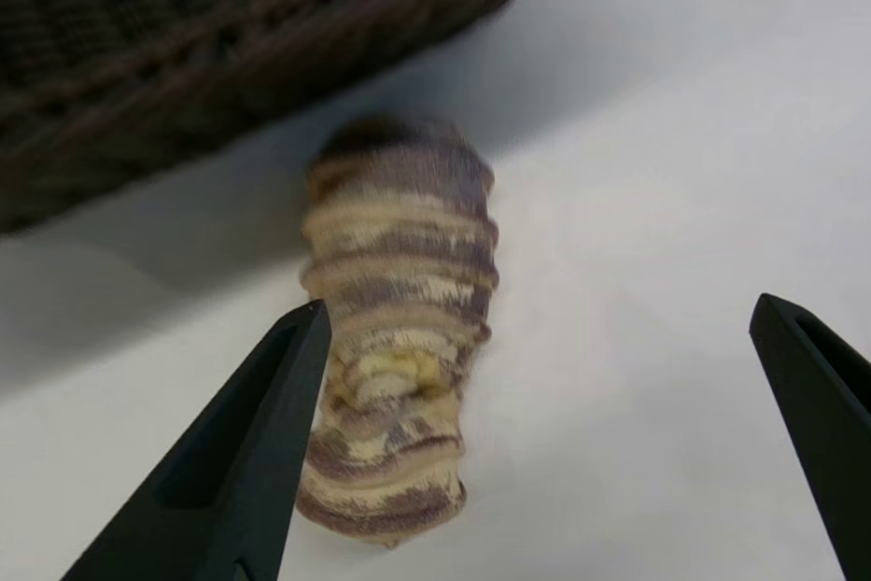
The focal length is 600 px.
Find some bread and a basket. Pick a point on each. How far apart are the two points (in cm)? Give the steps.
Bread: pixel (395, 327), depth ~ 19.7 cm
Basket: pixel (82, 92), depth ~ 13.5 cm
Difference across the image ~ 7.9 cm
Depth difference = 19.7 - 13.5 = 6.2 cm
Straight-line distance = sqrt(difference across the image**2 + depth difference**2) = sqrt(7.9**2 + 6.2**2) = 10.0 cm
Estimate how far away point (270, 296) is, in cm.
23.4
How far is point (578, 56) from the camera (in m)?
0.259
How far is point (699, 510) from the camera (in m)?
0.247
